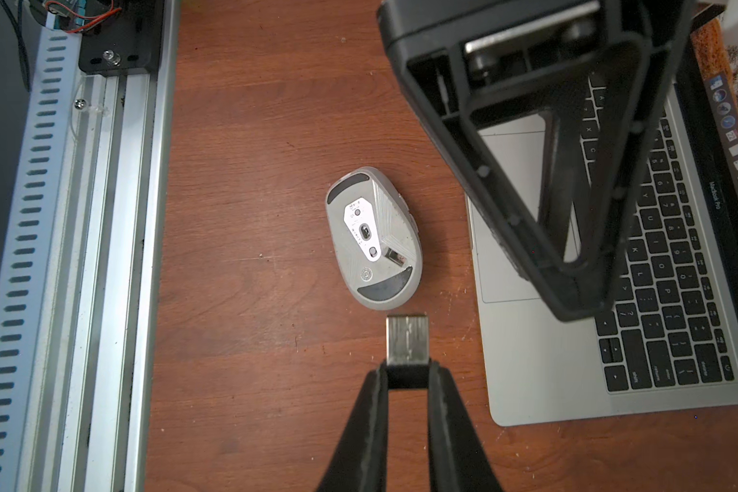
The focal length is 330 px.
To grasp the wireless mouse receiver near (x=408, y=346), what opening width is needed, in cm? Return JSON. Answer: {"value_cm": 1.3}
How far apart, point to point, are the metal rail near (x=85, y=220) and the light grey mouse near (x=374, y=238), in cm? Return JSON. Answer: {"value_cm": 26.3}
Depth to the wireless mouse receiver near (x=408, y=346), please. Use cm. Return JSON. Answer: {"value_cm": 9.6}
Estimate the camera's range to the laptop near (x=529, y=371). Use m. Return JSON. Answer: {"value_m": 0.259}
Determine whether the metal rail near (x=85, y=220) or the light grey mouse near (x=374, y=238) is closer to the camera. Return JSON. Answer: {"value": "light grey mouse"}
